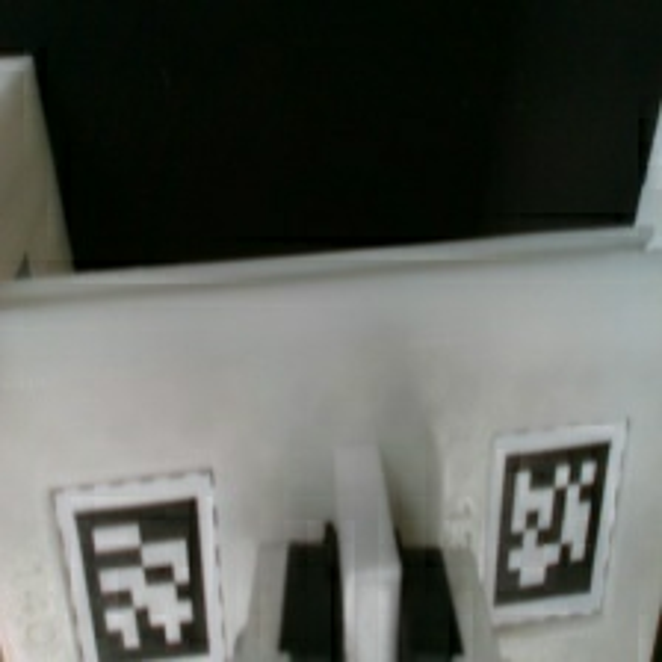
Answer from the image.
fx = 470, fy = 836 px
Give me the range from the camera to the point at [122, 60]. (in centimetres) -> About 10.4 centimetres from the camera.
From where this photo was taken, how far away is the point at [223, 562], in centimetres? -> 11.5 centimetres from the camera.
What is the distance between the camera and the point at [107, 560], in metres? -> 0.113 metres or so.
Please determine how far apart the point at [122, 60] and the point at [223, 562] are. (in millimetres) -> My estimate is 70 millimetres.
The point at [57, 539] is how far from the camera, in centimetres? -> Maybe 11.0 centimetres.
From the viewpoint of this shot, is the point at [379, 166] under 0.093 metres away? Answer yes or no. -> No
